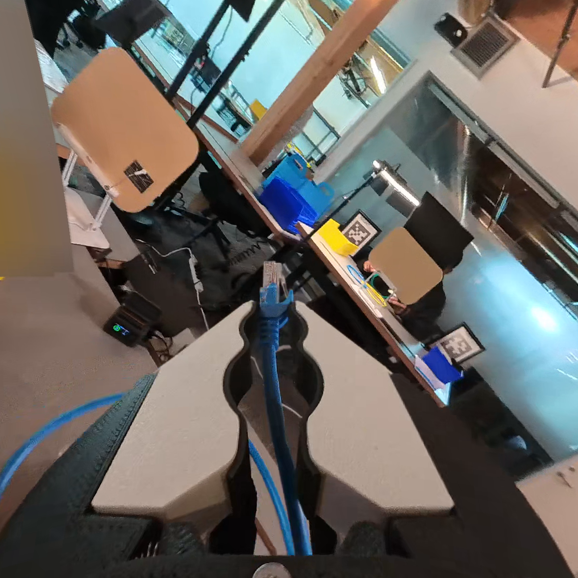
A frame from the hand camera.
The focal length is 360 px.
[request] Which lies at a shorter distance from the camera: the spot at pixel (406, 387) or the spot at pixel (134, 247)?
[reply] Looks like the spot at pixel (406, 387).
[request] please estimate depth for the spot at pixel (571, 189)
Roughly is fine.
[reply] It's 134 inches away.
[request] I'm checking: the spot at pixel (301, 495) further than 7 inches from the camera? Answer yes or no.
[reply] no
